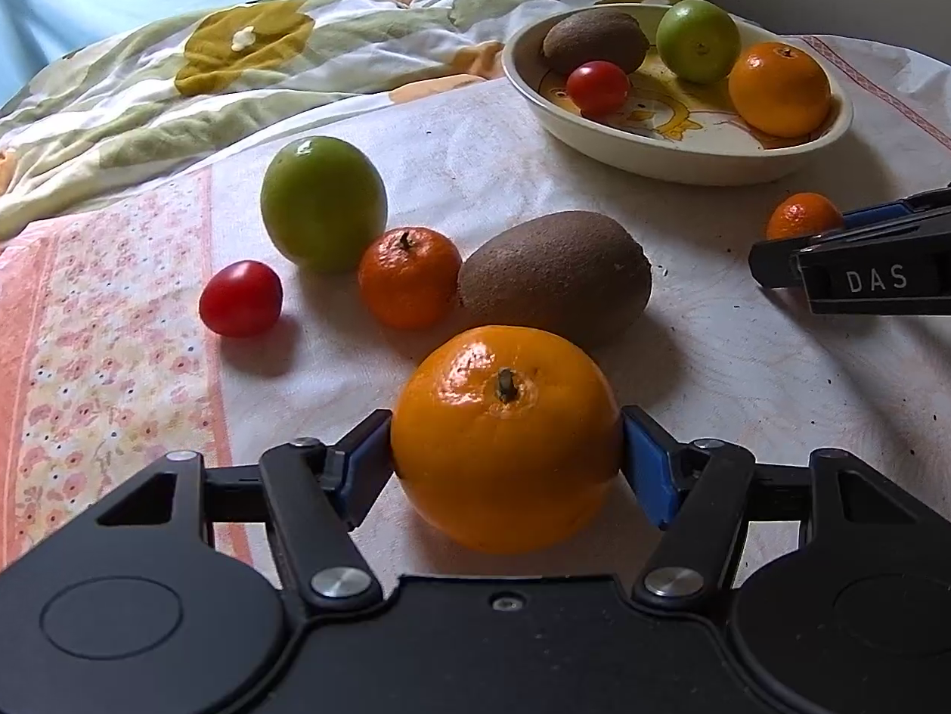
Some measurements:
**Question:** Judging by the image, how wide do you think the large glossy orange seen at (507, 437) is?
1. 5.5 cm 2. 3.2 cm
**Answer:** 1.

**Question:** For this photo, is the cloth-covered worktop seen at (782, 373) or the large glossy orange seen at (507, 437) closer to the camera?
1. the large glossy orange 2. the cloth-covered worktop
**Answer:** 1.

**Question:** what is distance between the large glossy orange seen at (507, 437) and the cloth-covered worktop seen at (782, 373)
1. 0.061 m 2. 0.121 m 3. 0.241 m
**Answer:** 2.

